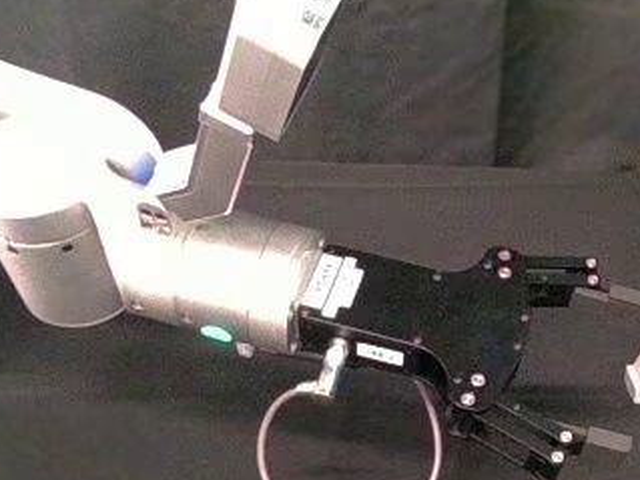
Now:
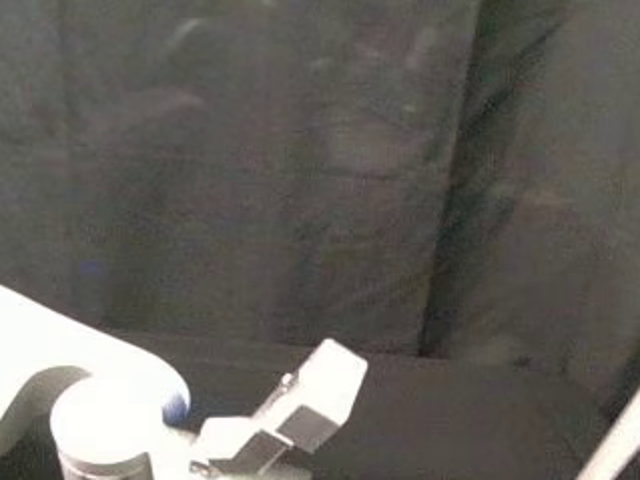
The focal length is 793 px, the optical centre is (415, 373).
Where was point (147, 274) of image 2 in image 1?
[164, 89]
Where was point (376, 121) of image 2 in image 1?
out of view
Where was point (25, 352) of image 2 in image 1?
out of view
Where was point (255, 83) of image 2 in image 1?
out of view
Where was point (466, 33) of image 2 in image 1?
out of view
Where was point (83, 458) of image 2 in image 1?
out of view
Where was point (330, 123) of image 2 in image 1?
out of view
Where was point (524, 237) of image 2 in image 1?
out of view
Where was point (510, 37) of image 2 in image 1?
out of view
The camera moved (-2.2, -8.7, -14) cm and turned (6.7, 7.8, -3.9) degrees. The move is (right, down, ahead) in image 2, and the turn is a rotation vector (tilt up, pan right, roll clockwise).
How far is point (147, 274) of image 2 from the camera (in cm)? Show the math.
Same point in image 1: (164, 89)
Lens distortion: small
Corrected for the turn = (164, 89) rotated by (-6.7, -7.8, 3.9) degrees = (68, 158)
Disparity in y = 158 - 274 = -116 px
Pixels from centre = 158 - 373 = -215 px
Depth = (focal length × move down - pixels from centre × move ahead) / disparity = (793 × (-8.7) - (-215) × (-14)) / (-116) = (-6899.1 - 3010) / (-116) = -9909.1 / (-116) = 85.4 cm
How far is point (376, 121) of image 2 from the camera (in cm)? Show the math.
Same point in image 1: out of view, so can't triangulate
Depth by eye ≈ 77.3 cm
